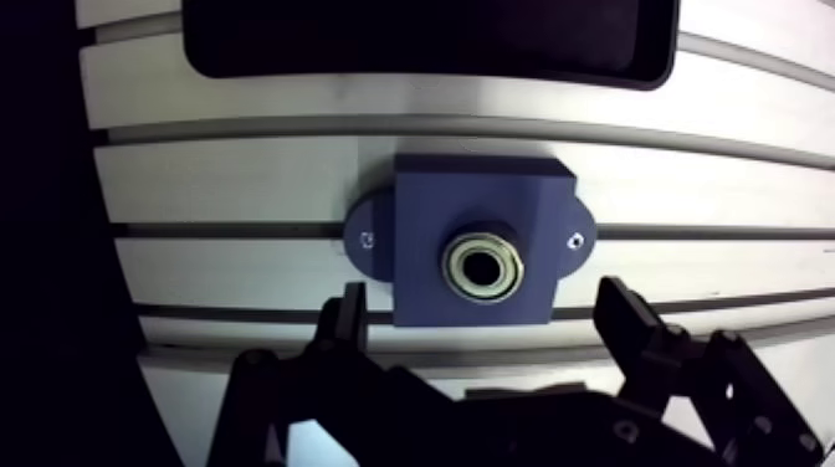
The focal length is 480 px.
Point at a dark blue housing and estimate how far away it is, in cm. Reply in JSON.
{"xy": [423, 249], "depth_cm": 20.0}
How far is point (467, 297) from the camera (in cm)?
20.0
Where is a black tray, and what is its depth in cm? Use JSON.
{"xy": [429, 39], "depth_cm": 16.8}
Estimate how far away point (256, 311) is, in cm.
24.8
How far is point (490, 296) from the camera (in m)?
0.197
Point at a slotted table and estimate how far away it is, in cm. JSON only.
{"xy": [249, 174], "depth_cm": 20.7}
